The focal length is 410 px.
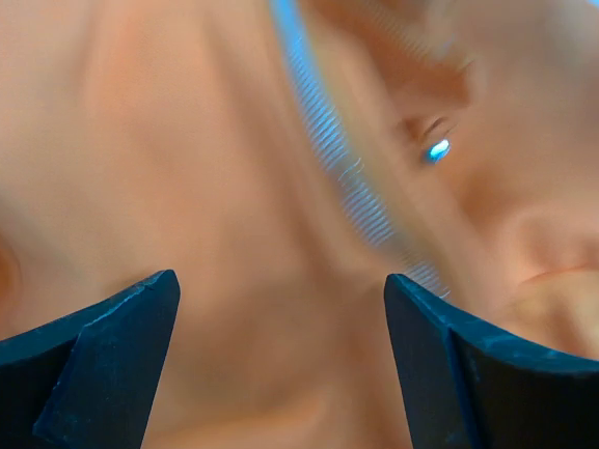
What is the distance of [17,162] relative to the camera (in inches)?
6.02

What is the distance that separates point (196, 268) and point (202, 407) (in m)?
0.053

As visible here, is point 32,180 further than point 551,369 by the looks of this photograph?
Yes

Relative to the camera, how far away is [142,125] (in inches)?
6.63

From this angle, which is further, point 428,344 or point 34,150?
point 34,150

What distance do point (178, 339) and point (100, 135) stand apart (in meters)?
0.088

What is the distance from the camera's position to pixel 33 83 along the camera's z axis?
0.539ft

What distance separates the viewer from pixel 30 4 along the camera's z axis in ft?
0.562

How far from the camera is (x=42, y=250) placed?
15.0 cm

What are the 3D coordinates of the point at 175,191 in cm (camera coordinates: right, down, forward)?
(-5.0, -1.3, 16.3)

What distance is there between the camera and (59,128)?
0.162 meters

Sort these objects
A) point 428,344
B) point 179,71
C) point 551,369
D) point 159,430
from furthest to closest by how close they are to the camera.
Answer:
point 179,71 → point 159,430 → point 428,344 → point 551,369

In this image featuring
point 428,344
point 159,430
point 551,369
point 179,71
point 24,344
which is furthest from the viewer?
point 179,71

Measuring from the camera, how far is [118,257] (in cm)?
15.4

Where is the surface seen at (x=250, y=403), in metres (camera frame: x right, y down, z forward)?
(-0.019, 0.070, 0.156)

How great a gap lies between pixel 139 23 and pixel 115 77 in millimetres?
28

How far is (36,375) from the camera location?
2.76 inches

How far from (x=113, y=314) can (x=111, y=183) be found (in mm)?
76

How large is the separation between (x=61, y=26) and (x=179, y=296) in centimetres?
12.6

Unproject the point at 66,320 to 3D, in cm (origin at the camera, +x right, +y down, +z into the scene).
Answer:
(-5.6, 2.3, 9.6)

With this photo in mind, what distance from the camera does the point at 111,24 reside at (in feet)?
0.583

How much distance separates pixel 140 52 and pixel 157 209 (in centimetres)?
7.1
